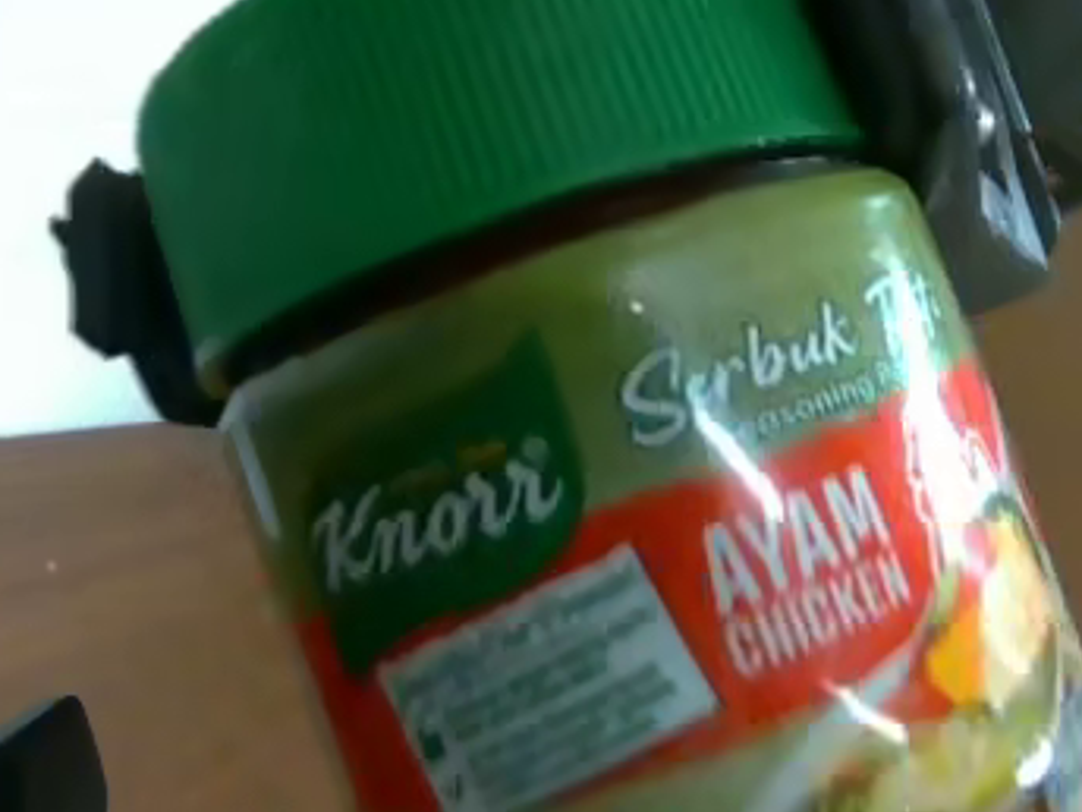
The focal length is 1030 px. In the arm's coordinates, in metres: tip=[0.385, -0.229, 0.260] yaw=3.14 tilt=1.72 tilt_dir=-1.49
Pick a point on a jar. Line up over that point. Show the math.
Jar: pixel (652, 552)
Spot straight below the gripper: below the image
Error right in the image ~ -0.011 m
Error up in the image ~ -0.018 m, ignoring height (the point only appears above the landing spot because of the viewpoint)
Image right, in the arm's axes = (cos(yaw), sin(yaw)) = (cos(3.14), sin(3.14)) = (-1.000, 0.002)
Image up, in the arm's axes = (-sin(yaw), cos(yaw)) = (-0.002, -1.000)
Move = error right * image right + error up * image up = -0.011 * (-1.000, 0.002) + (-0.018) * (-0.002, -1.000) = (0.011, 0.018) m
Target = tip + move = (0.385, -0.229) + (0.011, 0.018) = (0.396, -0.211) m
Distance to move = sqrt(0.011**2 + 0.018**2) = 0.021 m
Lined up to begin with (within 0.02 m)? 0.021 >= 0.02, so no
